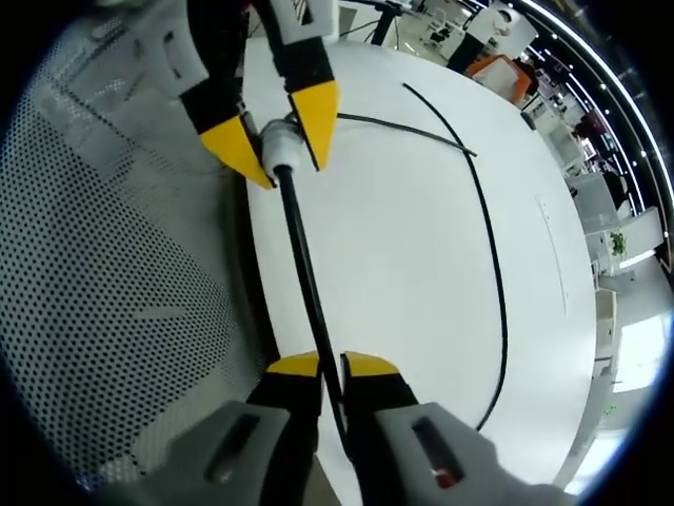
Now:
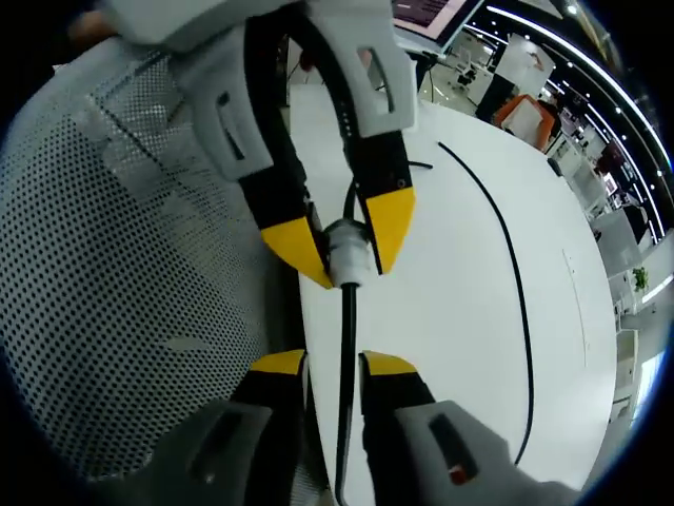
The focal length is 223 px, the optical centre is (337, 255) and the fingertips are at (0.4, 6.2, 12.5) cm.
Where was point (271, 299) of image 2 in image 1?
[232, 254]
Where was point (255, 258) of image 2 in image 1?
[218, 214]
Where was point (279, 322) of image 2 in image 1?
[240, 275]
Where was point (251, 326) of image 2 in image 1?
[222, 285]
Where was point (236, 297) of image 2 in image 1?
[207, 258]
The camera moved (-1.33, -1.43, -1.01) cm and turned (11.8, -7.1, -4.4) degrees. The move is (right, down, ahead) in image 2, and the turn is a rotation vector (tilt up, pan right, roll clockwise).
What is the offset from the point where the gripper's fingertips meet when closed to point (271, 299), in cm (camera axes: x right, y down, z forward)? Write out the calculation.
In image 1: (232, 254)
Lens distortion: too large to triangulate
Estimated depth ≈ 19.4 cm
Right of the camera ≈ -6.1 cm
Down from the camera ≈ 4.0 cm
From the fingertips = (right, down, depth) − fingertips = (-6.1, 4.0, 19.4) − (0.4, 6.2, 12.5) = (-6.5, -2.2, 6.9) cm
Between the fingers? no
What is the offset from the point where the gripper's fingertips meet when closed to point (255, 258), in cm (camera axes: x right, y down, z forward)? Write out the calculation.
In image 1: (218, 214)
Lens distortion: too large to triangulate
Estimated depth ≈ 20.5 cm
Right of the camera ≈ -8.0 cm
Down from the camera ≈ 0.3 cm
From the fingertips = (right, down, depth) − fingertips = (-8.0, 0.3, 20.5) − (0.4, 6.2, 12.5) = (-8.4, -5.9, 8.0) cm
Between the fingers? no
